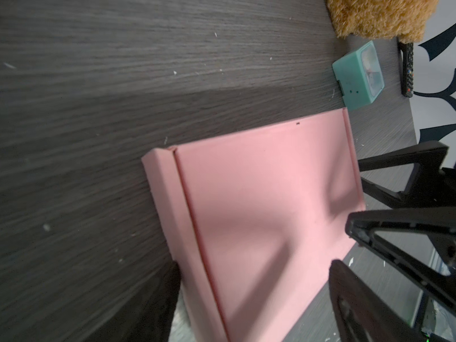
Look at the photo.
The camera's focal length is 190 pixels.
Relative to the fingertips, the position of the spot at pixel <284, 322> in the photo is lower.
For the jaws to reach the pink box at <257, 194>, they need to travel 0.4 centimetres to the right, 3.1 centimetres up and 2.0 centimetres forward.
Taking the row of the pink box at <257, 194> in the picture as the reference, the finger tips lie below it.
